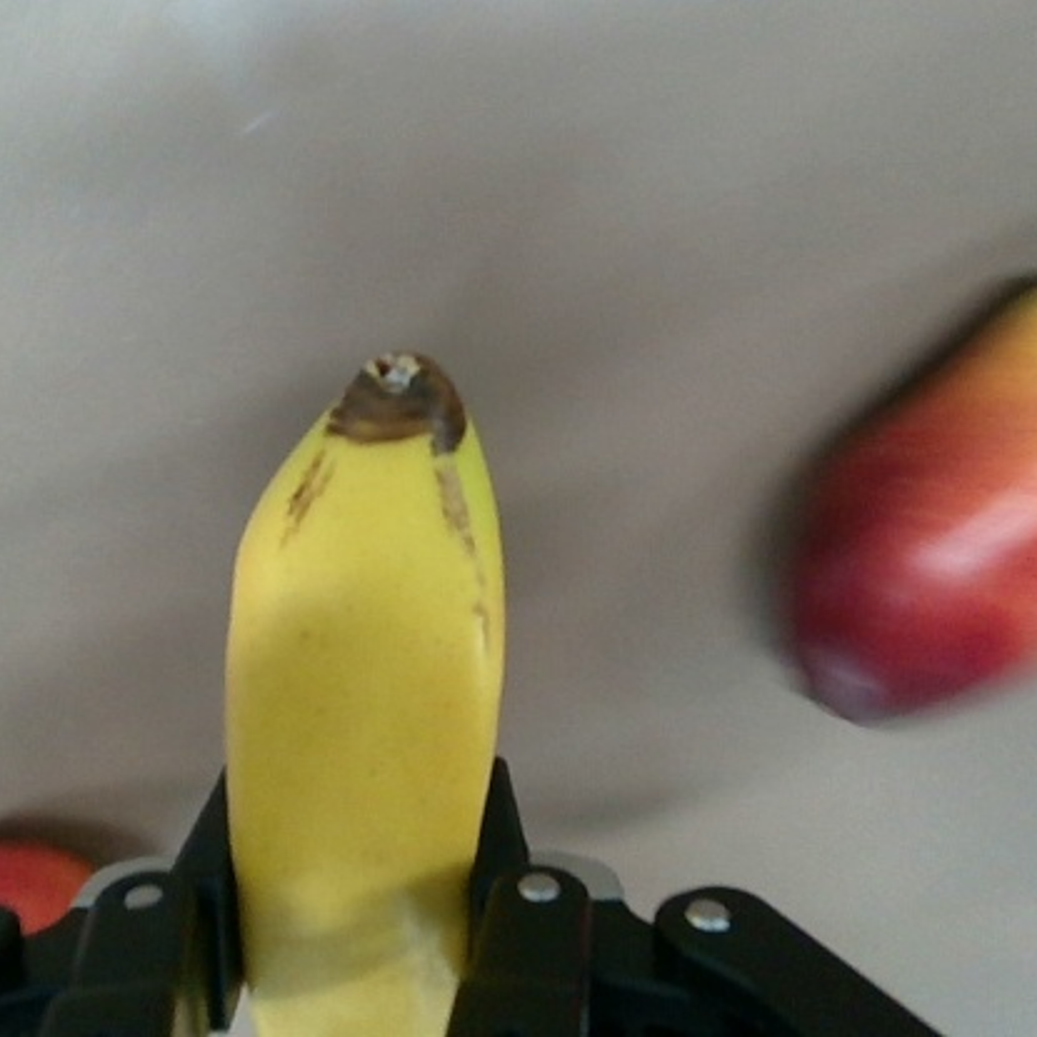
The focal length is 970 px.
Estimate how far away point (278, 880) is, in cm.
12.5
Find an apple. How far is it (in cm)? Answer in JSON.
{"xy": [28, 875], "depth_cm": 28.5}
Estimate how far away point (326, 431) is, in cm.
12.4
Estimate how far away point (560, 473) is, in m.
0.259
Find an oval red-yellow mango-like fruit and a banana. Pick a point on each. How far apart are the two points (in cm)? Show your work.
Oval red-yellow mango-like fruit: at (988, 513), depth ≈ 21.9 cm
Banana: at (366, 588), depth ≈ 11.7 cm
Offset across the image ≈ 13.5 cm
Depth offset = 21.9 - 11.7 = 10.2 cm
Total distance = √(offset across the image² + depth offset²) = √(13.5² + 10.2²) = 16.9 cm
